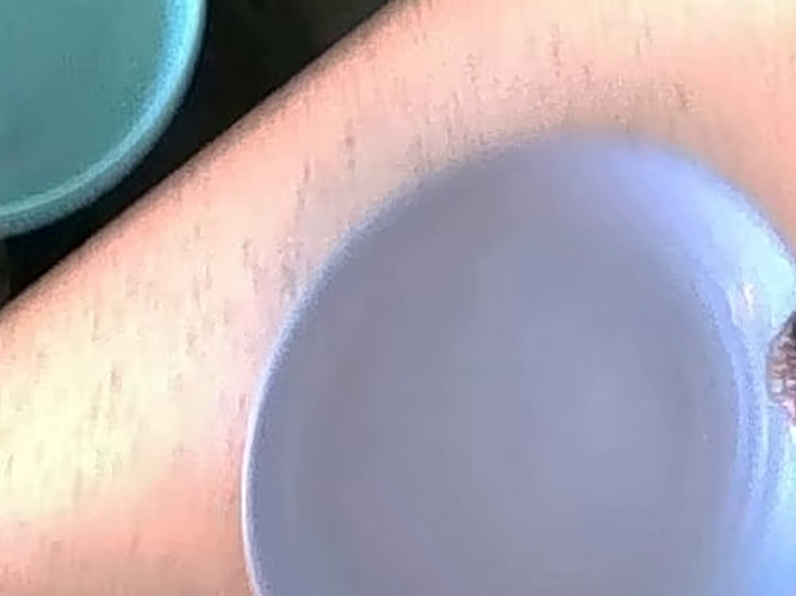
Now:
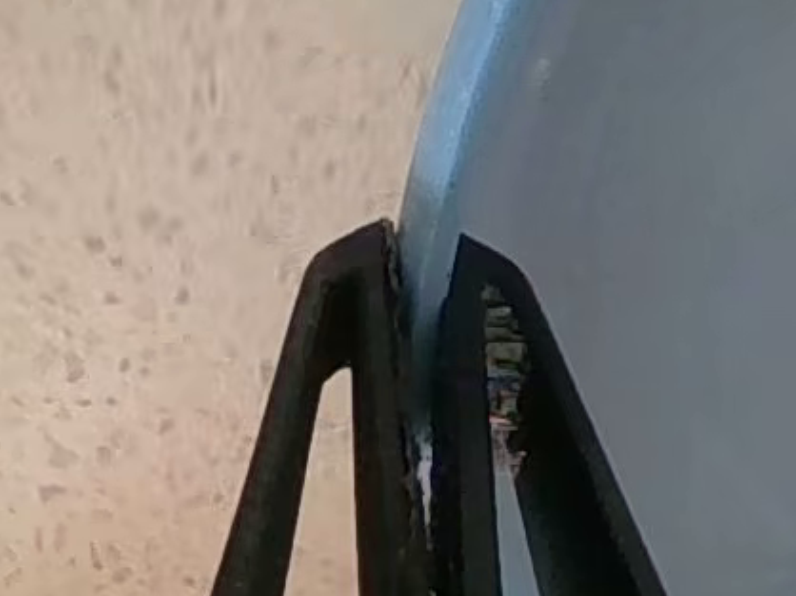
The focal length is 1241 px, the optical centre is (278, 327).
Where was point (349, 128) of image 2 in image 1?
[544, 256]
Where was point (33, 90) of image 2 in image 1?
[378, 165]
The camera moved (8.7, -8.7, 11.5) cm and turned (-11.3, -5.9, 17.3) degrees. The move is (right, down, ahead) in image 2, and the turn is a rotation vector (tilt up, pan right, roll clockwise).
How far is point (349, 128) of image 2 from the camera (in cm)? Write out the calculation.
Same point in image 1: (544, 256)
Lens distortion: small
Without the rotation = (544, 256) rotated by (11.3, 5.9, -17.3) degrees = (619, -100)
Disparity in x = 619 - 349 = 270 px
Pixels from centre = 619 - 278 = 341 px
Depth = (focal length × move right - pixels from centre × move ahead) / disparity = (1241 × 8.7 - 341 × 11.5) / 270 = (10796.7 - 3921.5) / 270 = 6875.2 / 270 = 25.5 cm
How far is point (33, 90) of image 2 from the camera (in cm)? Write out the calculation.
Same point in image 1: (378, 165)
Lens distortion: small
Without the rotation = (378, 165) rotated by (11.3, 5.9, -17.3) degrees = (420, -138)
Disparity in x = 420 - 33 = 387 px
Pixels from centre = 420 - 278 = 142 px
Depth = (focal length × move right - pixels from centre × move ahead) / disparity = (1241 × 8.7 - 142 × 11.5) / 387 = (10796.7 - 1633) / 387 = 9163.7 / 387 = 23.7 cm
